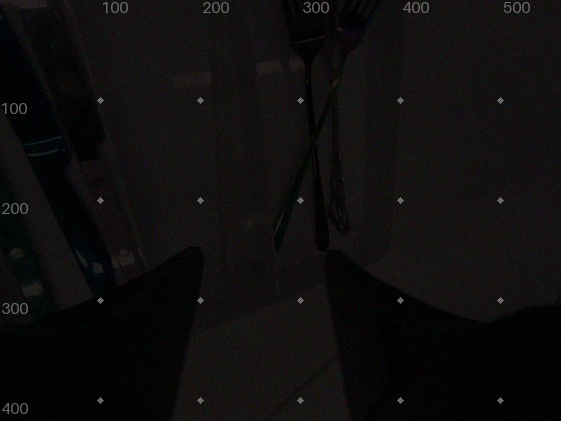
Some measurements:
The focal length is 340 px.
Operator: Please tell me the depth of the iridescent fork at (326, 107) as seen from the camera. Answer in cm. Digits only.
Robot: 22.9
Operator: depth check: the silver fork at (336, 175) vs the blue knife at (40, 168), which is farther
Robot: silver fork
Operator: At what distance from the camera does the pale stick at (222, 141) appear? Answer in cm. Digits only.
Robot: 21.9
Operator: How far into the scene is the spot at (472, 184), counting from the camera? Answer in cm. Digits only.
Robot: 35.6
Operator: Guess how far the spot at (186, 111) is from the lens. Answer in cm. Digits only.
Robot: 20.2
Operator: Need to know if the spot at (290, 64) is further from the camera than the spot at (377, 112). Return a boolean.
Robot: false
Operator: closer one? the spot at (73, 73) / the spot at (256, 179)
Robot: spot at (73, 73)
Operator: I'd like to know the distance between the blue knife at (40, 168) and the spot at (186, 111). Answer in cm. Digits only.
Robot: 8.3
